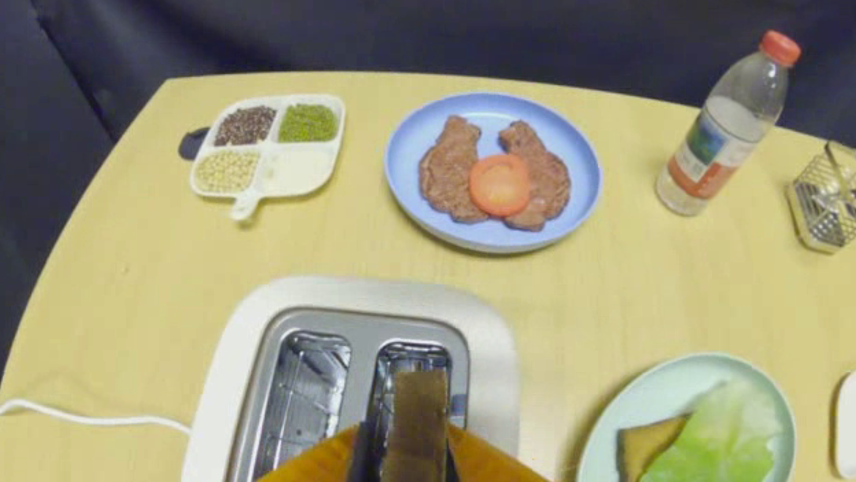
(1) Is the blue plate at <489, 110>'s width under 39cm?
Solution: yes
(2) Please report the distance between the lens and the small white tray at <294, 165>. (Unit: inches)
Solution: approximately 16.5in
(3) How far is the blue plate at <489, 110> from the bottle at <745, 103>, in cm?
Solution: approximately 27.4cm
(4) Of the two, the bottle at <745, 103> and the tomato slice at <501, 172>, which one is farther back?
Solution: the tomato slice
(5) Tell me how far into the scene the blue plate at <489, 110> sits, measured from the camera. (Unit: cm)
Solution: approximately 46.3cm
